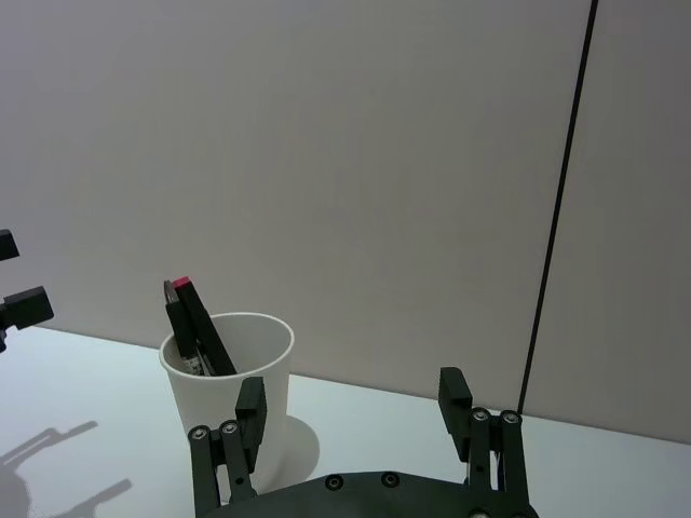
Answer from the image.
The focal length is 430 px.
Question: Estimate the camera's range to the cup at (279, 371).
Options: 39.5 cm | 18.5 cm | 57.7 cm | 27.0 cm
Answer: 27.0 cm

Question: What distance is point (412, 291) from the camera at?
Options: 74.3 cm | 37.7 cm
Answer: 37.7 cm

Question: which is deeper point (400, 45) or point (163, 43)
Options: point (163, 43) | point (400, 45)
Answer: point (163, 43)

